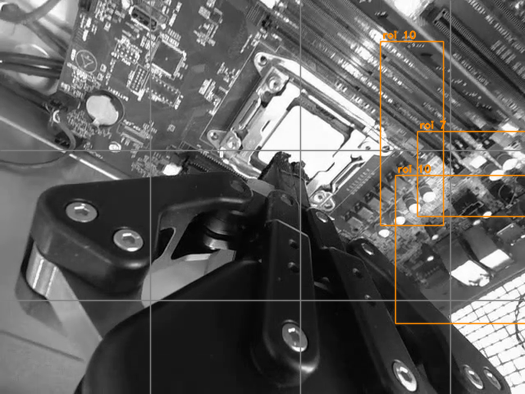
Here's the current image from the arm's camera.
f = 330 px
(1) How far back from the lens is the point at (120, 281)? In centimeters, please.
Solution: 6.7 centimeters
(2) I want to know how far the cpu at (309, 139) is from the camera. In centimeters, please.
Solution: 19.7 centimeters
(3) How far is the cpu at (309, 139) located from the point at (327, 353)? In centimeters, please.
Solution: 14.5 centimeters
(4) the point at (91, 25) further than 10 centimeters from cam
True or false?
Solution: True
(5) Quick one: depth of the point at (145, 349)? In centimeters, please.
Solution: 5.5 centimeters
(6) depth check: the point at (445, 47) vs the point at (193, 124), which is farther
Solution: The point at (193, 124)
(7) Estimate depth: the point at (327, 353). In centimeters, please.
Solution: 7.0 centimeters
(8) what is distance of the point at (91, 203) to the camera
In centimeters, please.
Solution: 7.4 centimeters
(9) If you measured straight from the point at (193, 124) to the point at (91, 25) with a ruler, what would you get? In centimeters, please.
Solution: 7.6 centimeters
